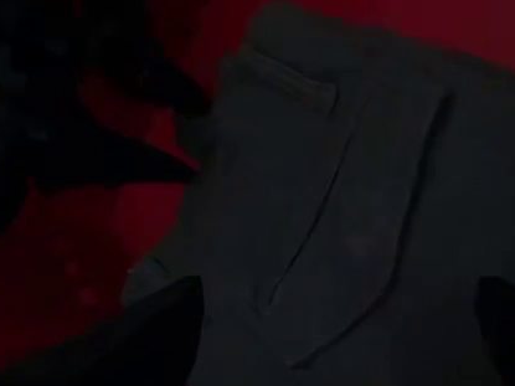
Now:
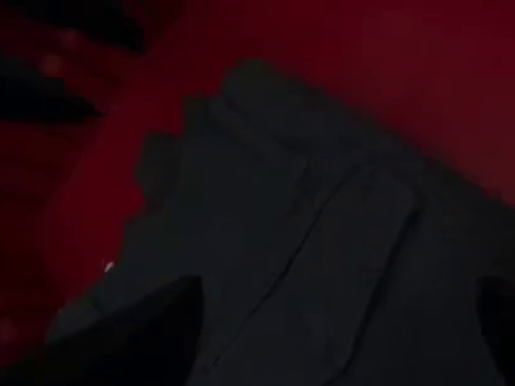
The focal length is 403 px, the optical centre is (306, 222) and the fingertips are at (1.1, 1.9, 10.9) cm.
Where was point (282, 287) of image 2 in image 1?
[327, 221]
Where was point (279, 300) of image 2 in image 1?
[325, 234]
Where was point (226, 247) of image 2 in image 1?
[274, 194]
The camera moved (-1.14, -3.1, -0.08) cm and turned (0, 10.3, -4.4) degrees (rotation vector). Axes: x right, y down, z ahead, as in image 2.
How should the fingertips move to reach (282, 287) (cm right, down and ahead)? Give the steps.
In image 1: (327, 221)
Lens distortion: small
Corrected for the turn = (327, 221) rotated by (0, -10.3, 4.4) degrees = (254, 220)
Shift in y = 220 - 287 = -67 px
Pixels from centre = 220 - 222 = -2 px
Depth = (focal length × move down - pixels from centre × move ahead) / shift = (403 × (-3.1) - (-2) × (-0.08)) / (-67) = (-1249.3 - 0.16) / (-67) = -1249.46 / (-67) = 18.6 cm
Right of the camera = (x - centre x) × depth / focal length = (282 - 306) × 18.6 / 403 = -1.1 cm
Down from the camera = (y - centre y) × depth / focal length = (287 - 222) × 18.6 / 403 = 3.0 cm
From the fingertips = (right, down, depth) - fingertips = (-1.1, 3.0, 18.6) - (1.1, 1.9, 10.9) = (-2.2, 1.1, 7.7) cm
Between the fingers? no
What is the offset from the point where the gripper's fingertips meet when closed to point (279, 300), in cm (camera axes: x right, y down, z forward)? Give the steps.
In image 1: (325, 234)
Lens distortion: small
Corrected for the turn = (325, 234) rotated by (0, -10.3, 4.4) degrees = (251, 233)
Shift in y = 233 - 300 = -67 px
Pixels from centre = 233 - 222 = 11 px
Depth = (focal length × move down - pixels from centre × move ahead) / shift = (403 × (-3.1) - 11 × (-0.08)) / (-67) = (-1249.3 - (-0.88)) / (-67) = -1248.42 / (-67) = 18.6 cm
Right of the camera = (x - centre x) × depth / focal length = (279 - 306) × 18.6 / 403 = -1.2 cm
Down from the camera = (y - centre y) × depth / focal length = (300 - 222) × 18.6 / 403 = 3.6 cm
From the fingertips = (right, down, depth) - fingertips = (-1.2, 3.6, 18.6) - (1.1, 1.9, 10.9) = (-2.3, 1.7, 7.7) cm
Between the fingers? no
